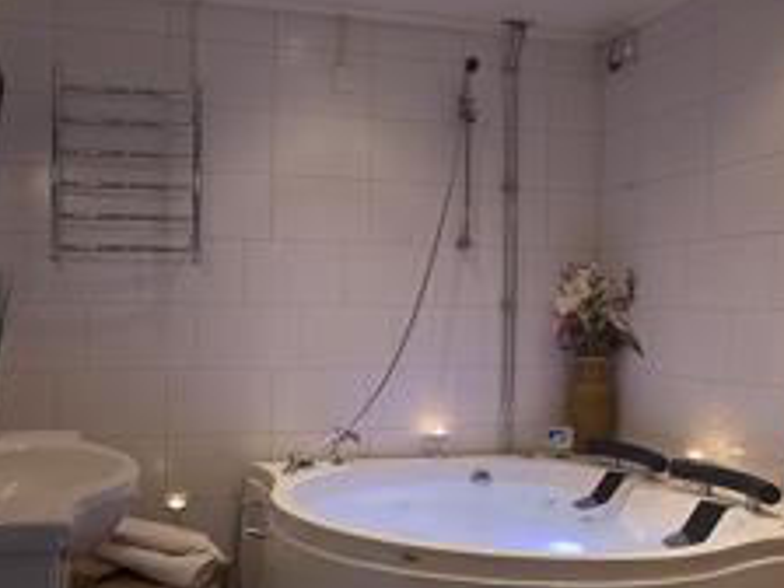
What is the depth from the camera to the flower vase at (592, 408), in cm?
330.3
